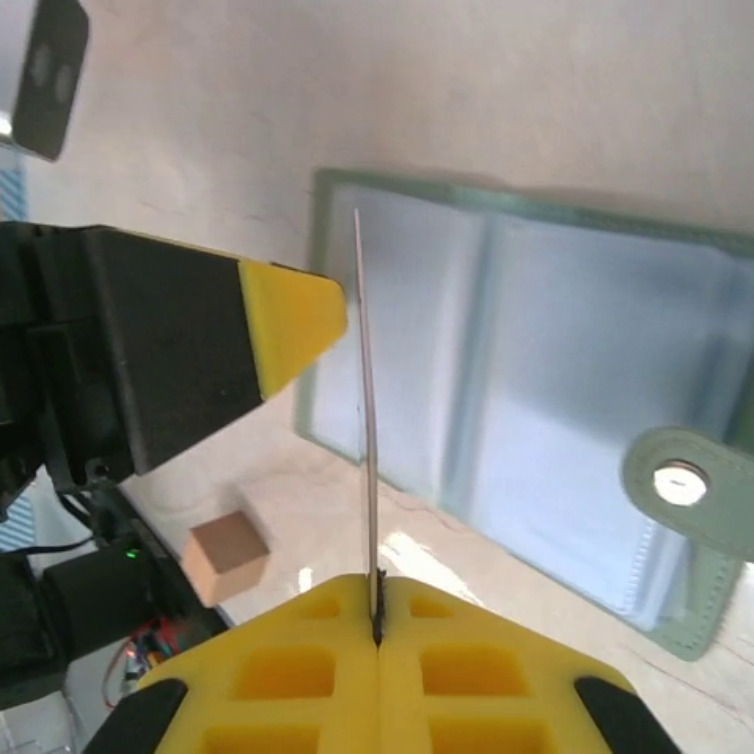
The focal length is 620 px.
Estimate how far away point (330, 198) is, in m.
0.228
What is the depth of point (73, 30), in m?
0.166
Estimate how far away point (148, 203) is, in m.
0.341
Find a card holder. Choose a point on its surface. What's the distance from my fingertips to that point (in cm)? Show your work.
Where the fingertips would meet: pixel (377, 612), depth ≈ 9.3 cm
Card holder: pixel (712, 393), depth ≈ 13.3 cm
Ahead = object depth − fingertip depth = 13.3 − 9.3 = 4.0 cm
Right of the fingertips ≈ 7.3 cm
Down from the fingertips ≈ -3.2 cm
Straight-line distance = √(ahead² + right² + down²) = √(4.0² + 7.3² + (-3.2)²) = 8.9 cm
